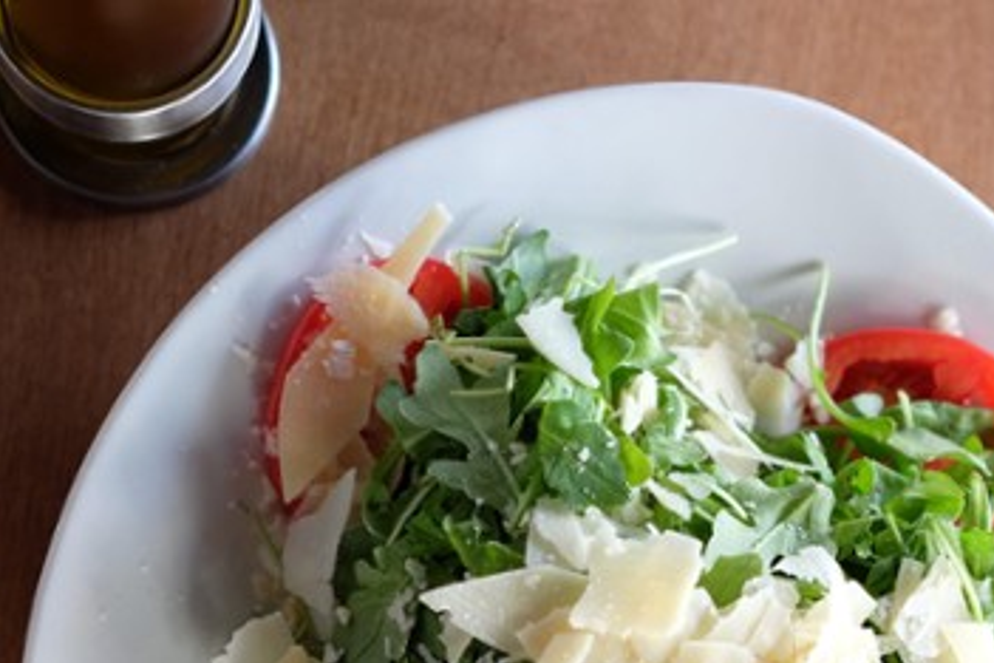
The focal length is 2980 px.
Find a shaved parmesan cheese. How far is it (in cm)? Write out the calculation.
Position in the image: (349, 361)
Edges: (281, 491), (437, 208)
Apparent span = √((437 − 281)² + (491 − 208)²) = 323 px
Physical span ≈ 7.5 cm
Depth = focal length × physical span ÷ apparent span = 2980 × 7.5 ÷ 323 = 69.2 cm
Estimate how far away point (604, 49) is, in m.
0.761
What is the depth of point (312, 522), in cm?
69.5
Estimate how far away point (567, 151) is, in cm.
71.2
